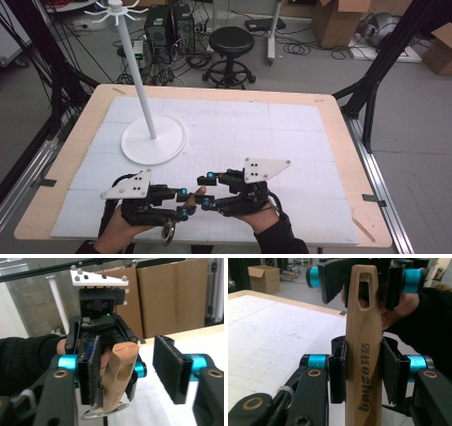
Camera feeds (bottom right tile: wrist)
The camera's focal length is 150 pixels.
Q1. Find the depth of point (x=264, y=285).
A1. About 94.2in from the camera.

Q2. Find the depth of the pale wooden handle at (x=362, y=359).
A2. About 3.3in from the camera.

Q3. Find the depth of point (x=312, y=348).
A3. About 14.4in from the camera.

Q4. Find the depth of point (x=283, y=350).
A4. About 13.6in from the camera.

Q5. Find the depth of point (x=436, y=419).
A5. About 2.0in from the camera.

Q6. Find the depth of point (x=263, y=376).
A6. About 10.8in from the camera.

